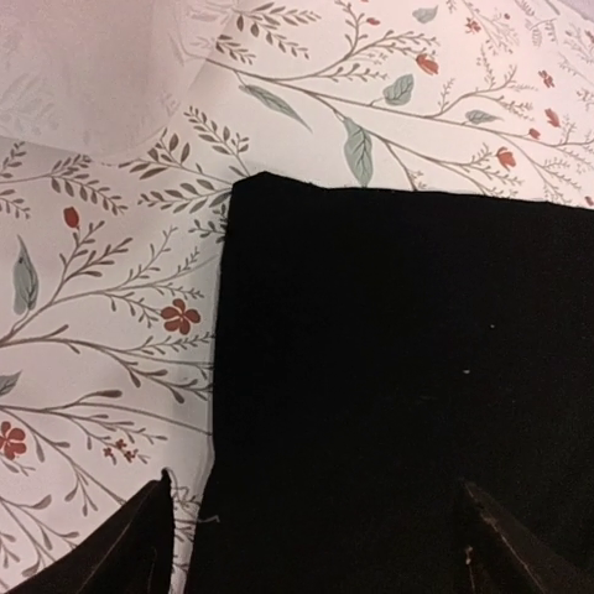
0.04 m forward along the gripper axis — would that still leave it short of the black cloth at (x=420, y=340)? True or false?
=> True
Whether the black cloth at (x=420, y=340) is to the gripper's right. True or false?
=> True
